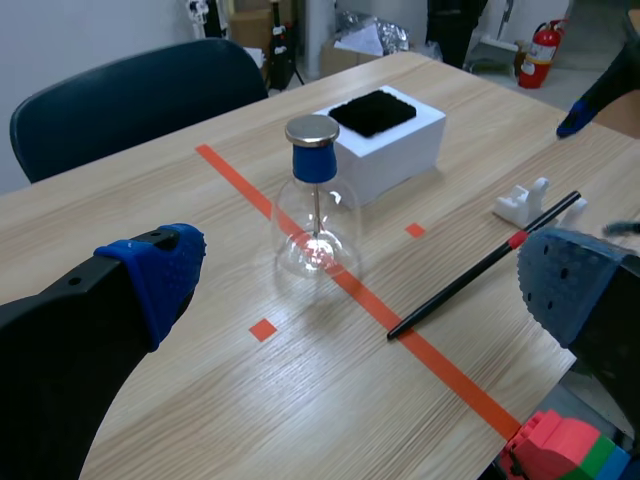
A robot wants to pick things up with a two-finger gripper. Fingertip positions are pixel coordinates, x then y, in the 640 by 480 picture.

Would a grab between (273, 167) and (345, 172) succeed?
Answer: Yes

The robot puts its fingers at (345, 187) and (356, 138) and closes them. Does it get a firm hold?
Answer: No

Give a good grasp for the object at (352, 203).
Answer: [[277, 156], [347, 162]]

